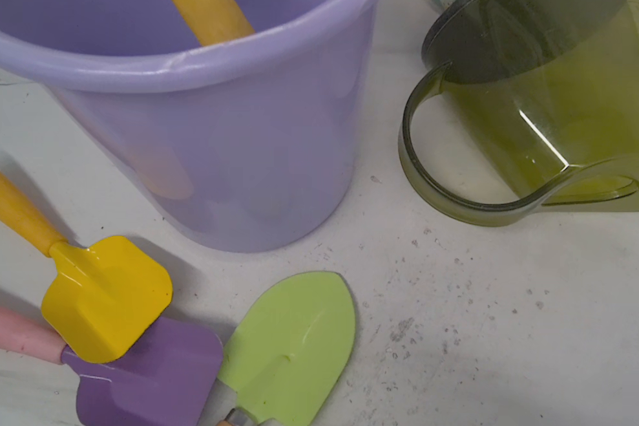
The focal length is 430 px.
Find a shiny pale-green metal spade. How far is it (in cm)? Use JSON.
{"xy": [290, 346], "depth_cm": 28.4}
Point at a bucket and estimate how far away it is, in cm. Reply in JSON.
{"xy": [225, 125], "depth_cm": 18.1}
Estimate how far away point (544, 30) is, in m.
0.28
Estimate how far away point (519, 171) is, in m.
0.29
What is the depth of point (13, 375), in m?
0.28
